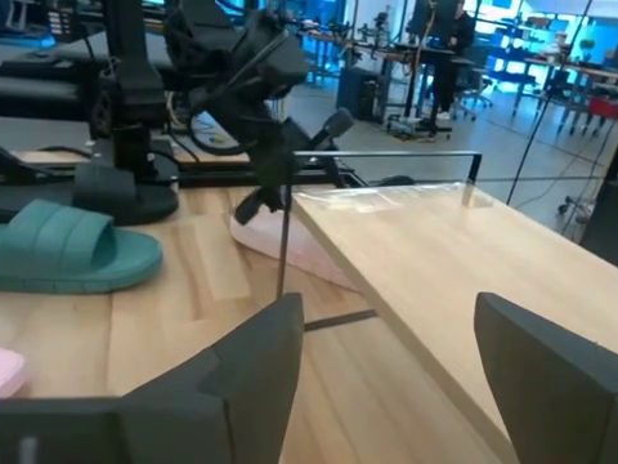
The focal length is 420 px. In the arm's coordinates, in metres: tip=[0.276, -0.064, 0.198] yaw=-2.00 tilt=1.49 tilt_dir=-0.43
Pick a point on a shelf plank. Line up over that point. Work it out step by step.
Shelf plank: pixel (464, 284)
Spot straight below the gripper: below the image
Gap right in the image ≈ 0.064 m
Gap up in the image ≈ 0.134 m
Image right, in the arm's axes = (cos(yaw), sin(yaw)) = (cos(-2.00), sin(-2.00)) = (-0.416, -0.909)
Image up, in the arm's axes = (-sin(yaw), cos(yaw)) = (0.909, -0.416)
Move = gap right × image right + gap up × image up = 0.064 × (-0.416, -0.909) + 0.134 × (0.909, -0.416) = (0.095, -0.114) m
New position = tip + move = (0.276, -0.064) + (0.095, -0.114) = (0.371, -0.178) m
Distance to move = √(0.095² + (-0.114)²) = 0.148 m
Lined up before moving (within 0.02 m)? 0.148 ≥ 0.02, so no
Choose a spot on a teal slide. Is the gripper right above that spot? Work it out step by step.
Teal slide: pixel (52, 251)
Spot straight below the gripper: below the image
Gap right in the image ≈ -0.285 m
Gap up in the image ≈ 0.252 m
Image right, in the arm's axes = (cos(yaw), sin(yaw)) = (cos(-2.00), sin(-2.00)) = (-0.416, -0.909)
Image up, in the arm's axes = (-sin(yaw), cos(yaw)) = (0.909, -0.416)
Move = gap right × image right + gap up × image up = -0.285 × (-0.416, -0.909) + 0.252 × (0.909, -0.416) = (0.348, 0.154) m
New position = tip + move = (0.276, -0.064) + (0.348, 0.154) = (0.624, 0.090) m
Distance to move = √(0.348² + 0.154²) = 0.381 m
Lined up (within 0.02 m)? 0.381 ≥ 0.02, so no
